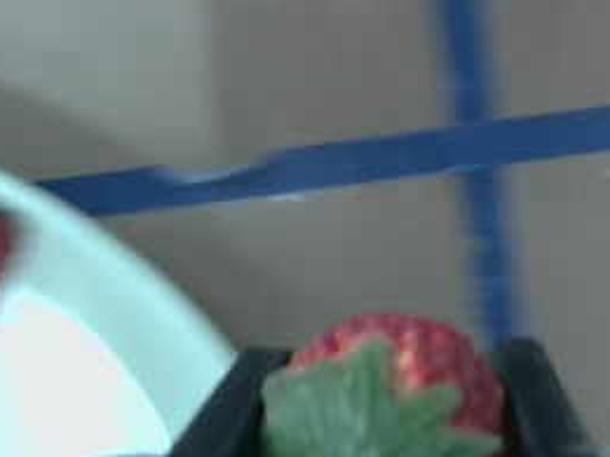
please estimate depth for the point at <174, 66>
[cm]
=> 21.5cm.
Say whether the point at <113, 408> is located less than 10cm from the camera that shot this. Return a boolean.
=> False
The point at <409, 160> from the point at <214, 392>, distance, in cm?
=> 9.5cm.
